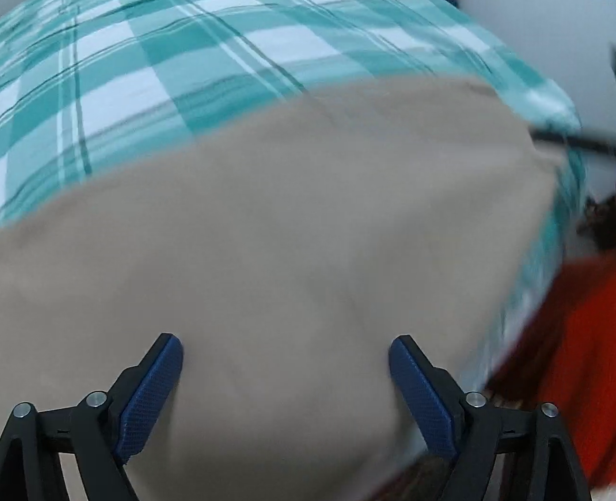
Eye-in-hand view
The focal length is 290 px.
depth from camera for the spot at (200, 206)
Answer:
about 0.150 meters
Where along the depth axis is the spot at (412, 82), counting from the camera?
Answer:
about 0.248 meters
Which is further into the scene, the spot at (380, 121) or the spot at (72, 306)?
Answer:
the spot at (380, 121)
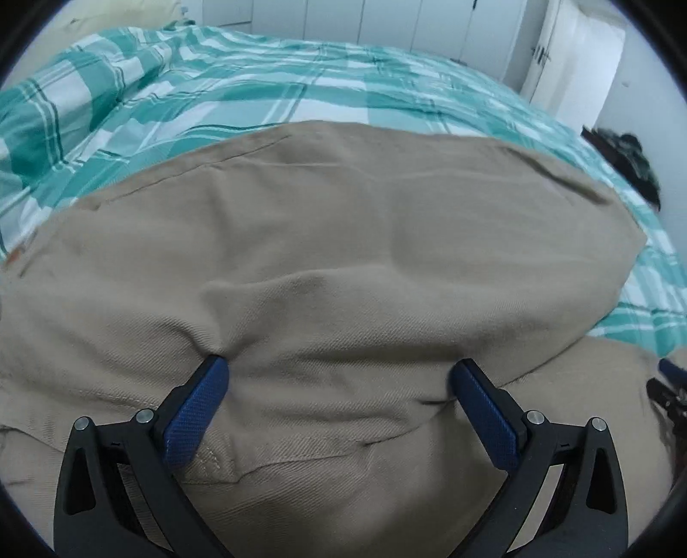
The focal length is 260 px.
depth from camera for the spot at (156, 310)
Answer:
about 0.096 meters
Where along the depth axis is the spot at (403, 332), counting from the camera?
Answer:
about 0.093 meters
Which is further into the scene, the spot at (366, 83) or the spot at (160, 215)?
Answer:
the spot at (366, 83)
